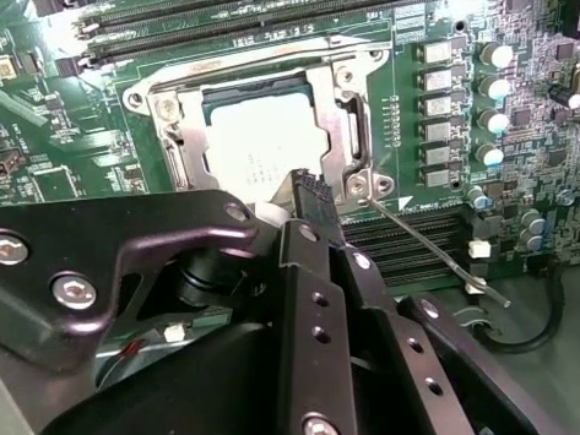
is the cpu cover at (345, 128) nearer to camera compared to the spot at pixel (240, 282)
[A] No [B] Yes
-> [A] No
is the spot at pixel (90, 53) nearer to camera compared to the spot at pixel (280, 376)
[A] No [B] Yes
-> [A] No
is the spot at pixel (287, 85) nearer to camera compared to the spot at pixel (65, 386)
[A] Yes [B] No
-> [B] No
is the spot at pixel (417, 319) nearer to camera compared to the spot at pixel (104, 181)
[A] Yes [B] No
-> [A] Yes
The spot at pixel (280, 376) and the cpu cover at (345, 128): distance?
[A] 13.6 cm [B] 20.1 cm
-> [A] 13.6 cm
